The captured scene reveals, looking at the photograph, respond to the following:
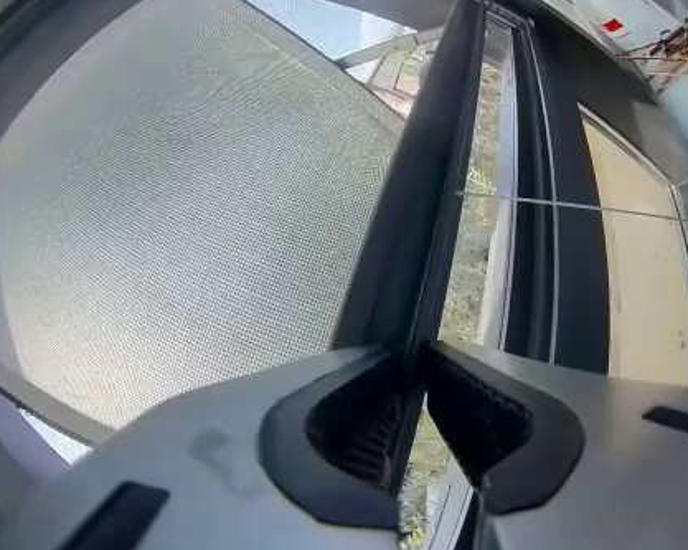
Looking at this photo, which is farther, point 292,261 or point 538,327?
point 292,261

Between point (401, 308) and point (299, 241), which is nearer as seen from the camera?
point (401, 308)

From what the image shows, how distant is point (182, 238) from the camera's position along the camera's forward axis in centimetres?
37.5

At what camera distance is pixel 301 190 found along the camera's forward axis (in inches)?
18.06

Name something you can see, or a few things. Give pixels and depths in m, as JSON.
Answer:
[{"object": "screen", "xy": [190, 212], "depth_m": 0.380}]

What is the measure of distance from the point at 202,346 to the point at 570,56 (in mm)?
777

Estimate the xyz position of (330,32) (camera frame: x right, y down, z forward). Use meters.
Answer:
(-0.060, -0.493, 0.379)

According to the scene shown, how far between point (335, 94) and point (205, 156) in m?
0.315

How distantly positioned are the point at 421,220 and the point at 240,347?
0.382 meters

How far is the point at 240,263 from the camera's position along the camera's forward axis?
1.356 feet

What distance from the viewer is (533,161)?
150mm

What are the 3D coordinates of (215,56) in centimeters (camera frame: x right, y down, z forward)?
(-28.5, -40.2, 37.3)

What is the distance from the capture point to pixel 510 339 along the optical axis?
5.06 inches

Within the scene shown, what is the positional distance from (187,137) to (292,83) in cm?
24.4

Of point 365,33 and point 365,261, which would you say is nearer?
point 365,261

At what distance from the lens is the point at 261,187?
0.429 metres

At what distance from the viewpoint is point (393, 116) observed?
50.6cm

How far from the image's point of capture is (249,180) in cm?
42.0
